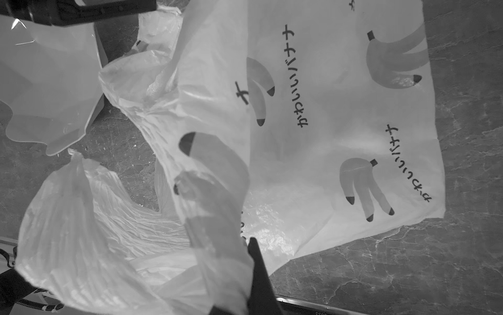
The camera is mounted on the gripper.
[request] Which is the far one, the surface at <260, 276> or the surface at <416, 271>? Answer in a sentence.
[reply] It's the surface at <416, 271>.
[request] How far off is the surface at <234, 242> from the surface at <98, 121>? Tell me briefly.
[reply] Approximately 38.5 centimetres.
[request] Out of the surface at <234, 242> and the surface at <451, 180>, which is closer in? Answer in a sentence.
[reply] The surface at <234, 242> is closest.
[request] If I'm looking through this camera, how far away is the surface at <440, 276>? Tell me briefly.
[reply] Estimated at 22.6 centimetres.
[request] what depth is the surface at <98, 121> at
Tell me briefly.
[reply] 33.0 centimetres.
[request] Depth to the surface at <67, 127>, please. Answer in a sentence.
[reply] I'd say 31.2 centimetres.
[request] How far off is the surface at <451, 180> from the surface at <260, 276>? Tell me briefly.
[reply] roughly 28.0 centimetres
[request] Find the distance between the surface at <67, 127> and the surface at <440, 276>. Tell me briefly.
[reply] Straight line: 60.3 centimetres.
